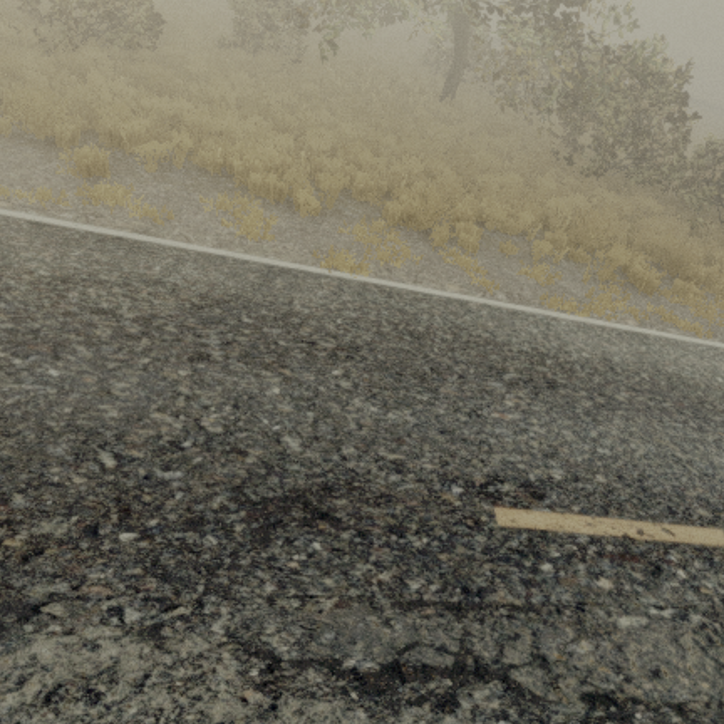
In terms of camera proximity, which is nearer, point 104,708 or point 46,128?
point 104,708

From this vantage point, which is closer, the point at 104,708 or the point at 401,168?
the point at 104,708

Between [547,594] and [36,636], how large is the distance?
10.5ft

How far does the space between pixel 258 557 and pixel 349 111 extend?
38.3ft

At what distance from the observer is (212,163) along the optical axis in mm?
8842

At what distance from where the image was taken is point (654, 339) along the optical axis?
7.61 meters

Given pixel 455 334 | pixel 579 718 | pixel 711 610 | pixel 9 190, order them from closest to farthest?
pixel 579 718
pixel 711 610
pixel 455 334
pixel 9 190

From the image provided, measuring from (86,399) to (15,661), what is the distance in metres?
1.90

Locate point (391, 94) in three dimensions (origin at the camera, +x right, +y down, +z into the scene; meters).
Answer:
(0.91, -8.07, 15.65)

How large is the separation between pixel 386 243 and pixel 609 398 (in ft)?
13.1

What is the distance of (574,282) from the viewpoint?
8.93 m

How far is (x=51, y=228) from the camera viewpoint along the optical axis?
6.24m

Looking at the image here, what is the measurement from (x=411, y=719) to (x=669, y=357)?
607cm

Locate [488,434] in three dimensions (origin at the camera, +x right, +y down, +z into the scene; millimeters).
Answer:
(1206, 674, 5062)

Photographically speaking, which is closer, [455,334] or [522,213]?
[455,334]

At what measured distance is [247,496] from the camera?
3964 millimetres

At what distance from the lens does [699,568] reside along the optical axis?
438 centimetres

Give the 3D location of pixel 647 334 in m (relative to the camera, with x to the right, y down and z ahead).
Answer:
(4.23, -0.43, 7.70)

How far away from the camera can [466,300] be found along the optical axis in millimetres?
7213

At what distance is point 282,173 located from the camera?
31.0ft

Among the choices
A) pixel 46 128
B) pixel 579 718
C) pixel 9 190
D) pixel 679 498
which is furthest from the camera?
pixel 46 128

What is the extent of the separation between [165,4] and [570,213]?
664 inches

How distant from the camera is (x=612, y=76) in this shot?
1222cm
